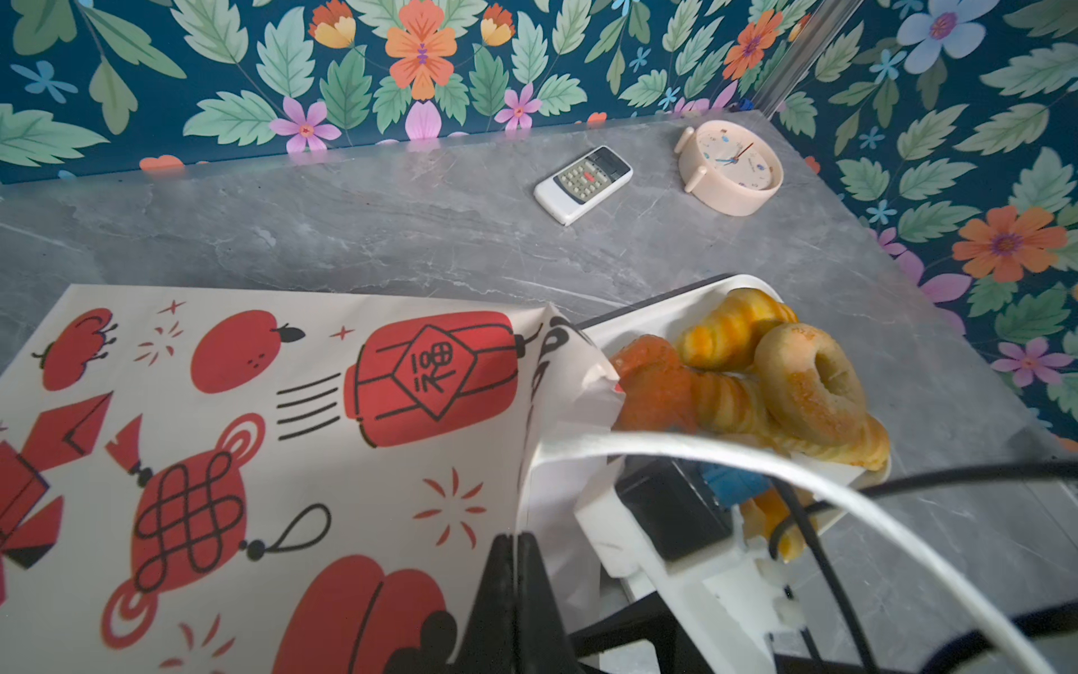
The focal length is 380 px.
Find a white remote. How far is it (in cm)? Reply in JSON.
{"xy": [570, 192], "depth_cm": 41.3}
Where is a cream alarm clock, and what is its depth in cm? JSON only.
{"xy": [731, 169], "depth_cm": 47.1}
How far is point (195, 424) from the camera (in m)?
0.18
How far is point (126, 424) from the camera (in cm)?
18.6
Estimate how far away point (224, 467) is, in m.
0.17
